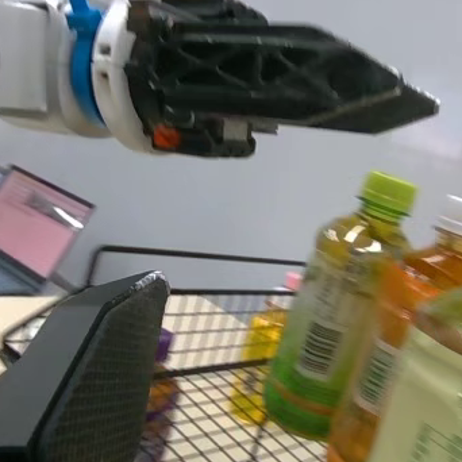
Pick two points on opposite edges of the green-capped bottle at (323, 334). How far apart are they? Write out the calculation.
Actual span ≈ 15.2 cm
Edges: (284, 427), (390, 177)
Span in the image = sqrt((390 - 284)^2 + (427 - 177)^2) = 272 px
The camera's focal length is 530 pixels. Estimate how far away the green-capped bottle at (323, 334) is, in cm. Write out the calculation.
Depth = focal length * actual span / span in the image = 530 * 15.2 / 272 = 29.6 cm
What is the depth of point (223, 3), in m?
0.190
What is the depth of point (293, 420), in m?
0.295
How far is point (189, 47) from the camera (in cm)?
17.6
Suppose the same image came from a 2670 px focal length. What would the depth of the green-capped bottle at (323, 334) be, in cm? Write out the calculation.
Depth = focal length * actual span / span in the image = 2670 * 15.2 / 272 = 149.2 cm
